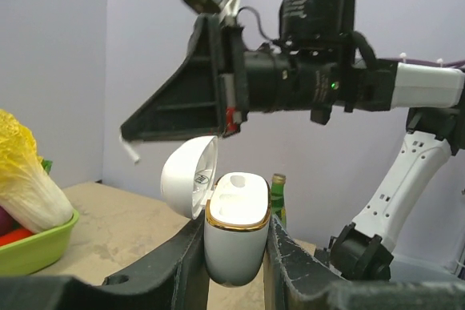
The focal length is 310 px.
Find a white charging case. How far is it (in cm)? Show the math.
Position in the image: (236, 203)
Endpoints: (186, 142), (260, 265)
Apparent size = sqrt((260 - 186)^2 + (265 - 142)^2) = 144 px
Physical size ≈ 5.3 cm
Distance = focal length * physical size / apparent size = 310 * 5.3 / 144 = 11.4 cm
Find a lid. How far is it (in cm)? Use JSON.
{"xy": [188, 174], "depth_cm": 9.7}
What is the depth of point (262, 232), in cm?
10.4
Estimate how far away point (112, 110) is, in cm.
94.5
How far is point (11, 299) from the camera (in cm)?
3.2
